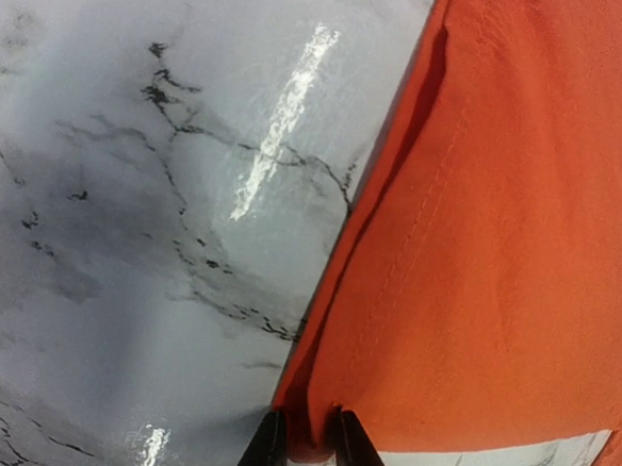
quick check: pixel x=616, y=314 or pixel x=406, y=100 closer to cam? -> Pixel x=406, y=100.
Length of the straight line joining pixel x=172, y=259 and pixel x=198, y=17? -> 54 mm.
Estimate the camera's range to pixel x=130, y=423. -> 79 mm.
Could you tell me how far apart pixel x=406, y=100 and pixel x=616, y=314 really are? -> 159 mm.
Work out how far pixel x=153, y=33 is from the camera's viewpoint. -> 64 mm.
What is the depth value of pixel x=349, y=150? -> 84 mm.
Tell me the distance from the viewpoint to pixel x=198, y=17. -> 66 mm.
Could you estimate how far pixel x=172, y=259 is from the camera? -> 75 mm.
